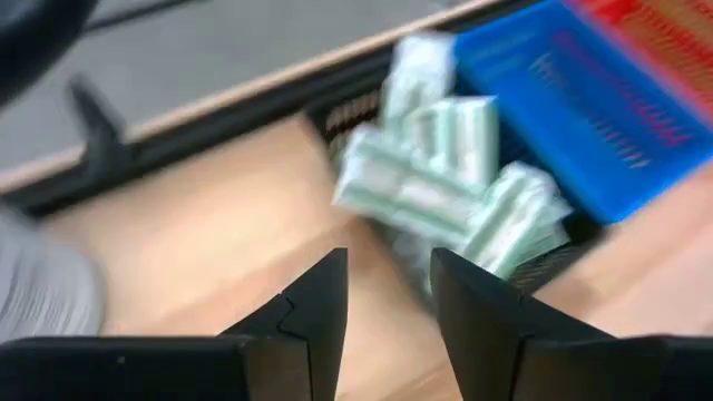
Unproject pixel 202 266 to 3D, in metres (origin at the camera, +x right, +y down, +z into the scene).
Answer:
(-0.097, 0.039, 0.223)

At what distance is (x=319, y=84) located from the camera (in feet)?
0.879

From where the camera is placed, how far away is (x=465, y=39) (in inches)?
9.45

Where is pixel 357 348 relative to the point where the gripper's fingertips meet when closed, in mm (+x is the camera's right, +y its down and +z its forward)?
(-11, 65, 100)

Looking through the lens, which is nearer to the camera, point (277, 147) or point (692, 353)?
point (692, 353)

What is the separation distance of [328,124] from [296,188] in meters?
0.051

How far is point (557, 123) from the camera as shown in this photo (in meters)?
0.286

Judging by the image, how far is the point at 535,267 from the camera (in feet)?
0.632

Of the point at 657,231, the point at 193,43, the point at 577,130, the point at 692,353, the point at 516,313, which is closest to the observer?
the point at 692,353

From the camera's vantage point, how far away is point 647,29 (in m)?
0.319

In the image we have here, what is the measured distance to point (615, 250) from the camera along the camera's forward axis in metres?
0.247

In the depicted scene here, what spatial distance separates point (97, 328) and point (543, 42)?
0.364 metres

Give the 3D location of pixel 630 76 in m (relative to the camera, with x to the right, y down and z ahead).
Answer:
(0.189, -0.089, 0.249)

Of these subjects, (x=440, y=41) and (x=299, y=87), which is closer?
(x=440, y=41)

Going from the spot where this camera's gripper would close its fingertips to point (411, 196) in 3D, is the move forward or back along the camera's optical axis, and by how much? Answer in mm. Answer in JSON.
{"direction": "forward", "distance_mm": 66}

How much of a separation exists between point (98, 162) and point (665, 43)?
0.453m

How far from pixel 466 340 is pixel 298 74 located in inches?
9.51

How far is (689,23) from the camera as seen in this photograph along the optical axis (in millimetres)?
297

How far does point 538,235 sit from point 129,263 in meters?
0.242

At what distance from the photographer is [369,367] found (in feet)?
0.674

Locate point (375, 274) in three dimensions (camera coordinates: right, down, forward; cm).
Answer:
(1.1, 4.5, 22.8)

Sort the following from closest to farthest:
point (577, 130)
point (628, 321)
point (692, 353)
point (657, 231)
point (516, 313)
point (692, 353) < point (516, 313) < point (628, 321) < point (657, 231) < point (577, 130)

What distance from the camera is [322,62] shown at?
28.2 cm

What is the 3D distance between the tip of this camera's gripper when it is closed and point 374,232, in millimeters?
130

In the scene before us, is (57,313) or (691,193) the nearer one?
(57,313)

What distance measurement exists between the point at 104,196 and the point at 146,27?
63.64 inches

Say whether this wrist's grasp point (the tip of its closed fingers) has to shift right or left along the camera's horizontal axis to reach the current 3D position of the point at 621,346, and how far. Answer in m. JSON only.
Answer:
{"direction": "right", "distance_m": 0.019}
